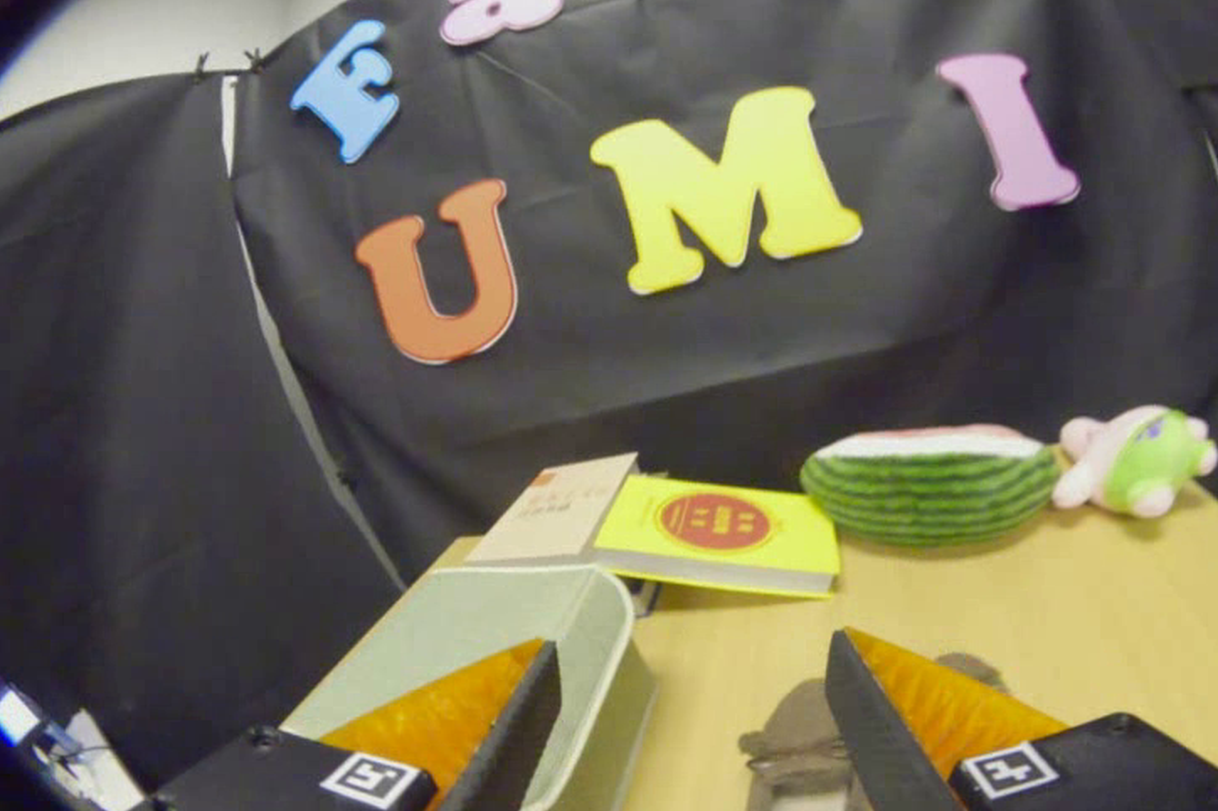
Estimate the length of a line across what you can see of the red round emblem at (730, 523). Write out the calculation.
True span ≈ 12.7 cm
Edge pixels: (660, 516), (770, 528)
Span in pixels = √((770 - 660)² + (528 - 516)²) = 111 px
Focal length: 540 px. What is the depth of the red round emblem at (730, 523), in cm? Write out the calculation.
Distance = focal length × true span / span in pixels = 540 × 12.7 / 111 = 61.8 cm
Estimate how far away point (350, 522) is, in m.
1.00
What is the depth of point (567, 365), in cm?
86.0
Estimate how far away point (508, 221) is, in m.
0.80
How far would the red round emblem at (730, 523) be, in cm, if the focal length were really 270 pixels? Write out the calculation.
Distance = focal length × true span / span in pixels = 270 × 12.7 / 111 = 30.9 cm
